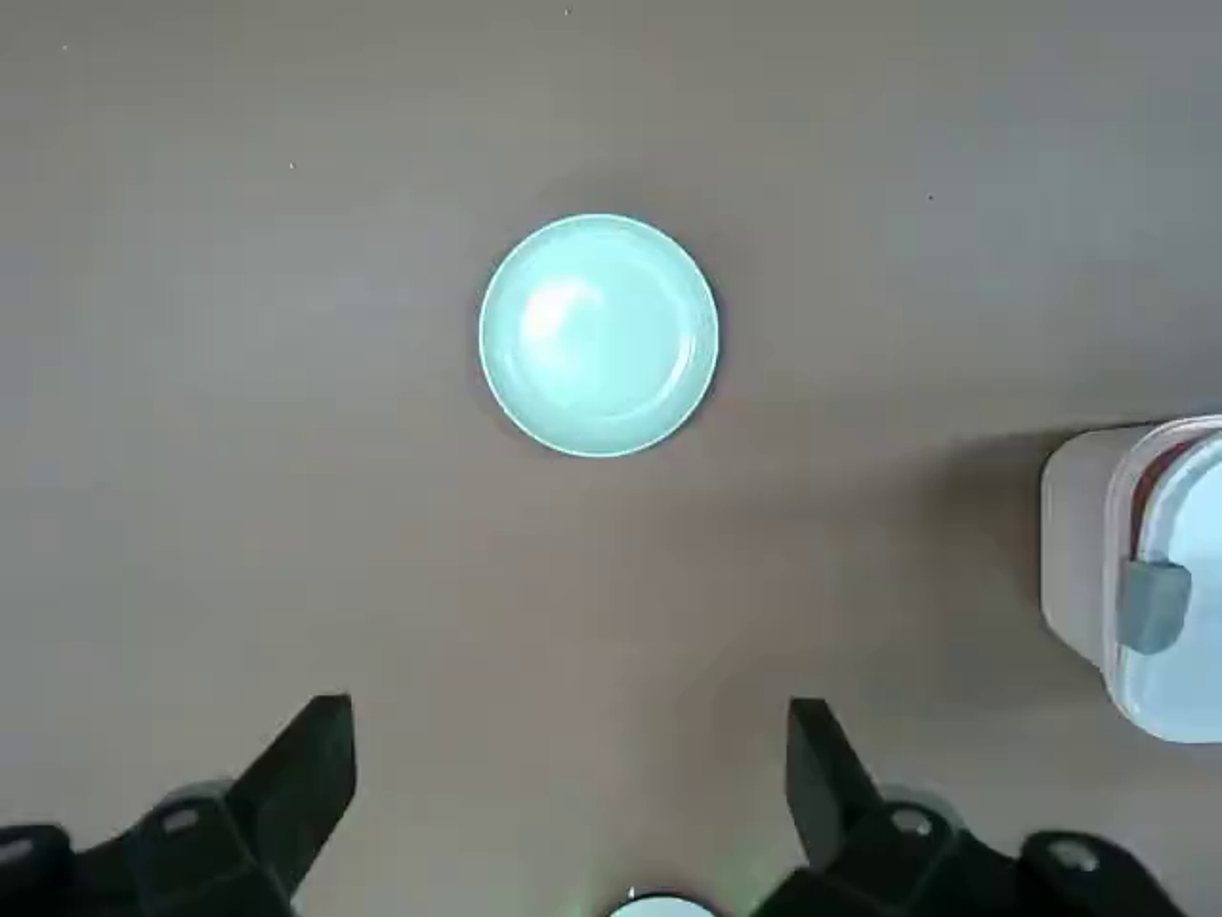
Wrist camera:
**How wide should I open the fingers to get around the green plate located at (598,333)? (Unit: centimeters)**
19.9 cm

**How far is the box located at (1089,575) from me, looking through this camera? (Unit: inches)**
22.3 in

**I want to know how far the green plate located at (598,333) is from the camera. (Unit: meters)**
0.634 m

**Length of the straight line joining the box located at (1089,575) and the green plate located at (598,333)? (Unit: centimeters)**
43.4 cm

